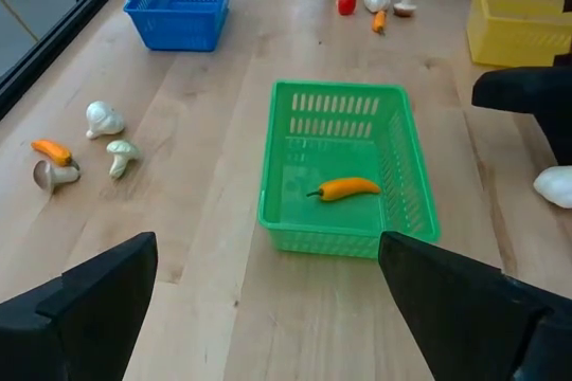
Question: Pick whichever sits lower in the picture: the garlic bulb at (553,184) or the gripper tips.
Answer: The gripper tips

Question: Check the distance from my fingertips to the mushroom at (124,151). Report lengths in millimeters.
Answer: 236 mm

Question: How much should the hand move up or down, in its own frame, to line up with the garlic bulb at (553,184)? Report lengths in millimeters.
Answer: Down: 30 mm

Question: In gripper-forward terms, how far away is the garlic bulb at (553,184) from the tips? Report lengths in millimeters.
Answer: 160 mm

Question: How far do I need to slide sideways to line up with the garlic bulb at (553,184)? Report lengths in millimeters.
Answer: Right: 240 mm

